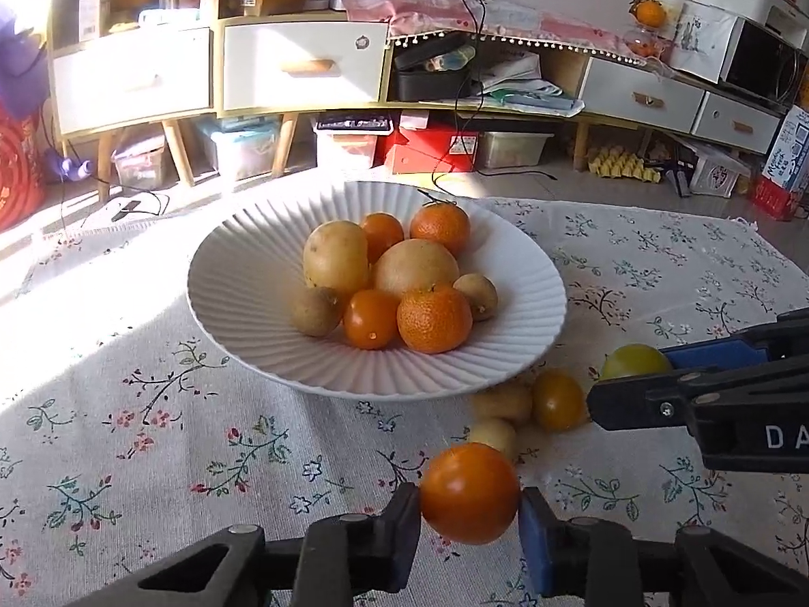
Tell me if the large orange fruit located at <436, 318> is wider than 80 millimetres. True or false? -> false
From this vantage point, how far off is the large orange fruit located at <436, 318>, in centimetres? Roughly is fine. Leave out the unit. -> 24
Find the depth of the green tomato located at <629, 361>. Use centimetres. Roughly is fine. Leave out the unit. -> 18
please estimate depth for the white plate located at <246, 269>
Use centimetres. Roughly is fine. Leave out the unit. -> 26
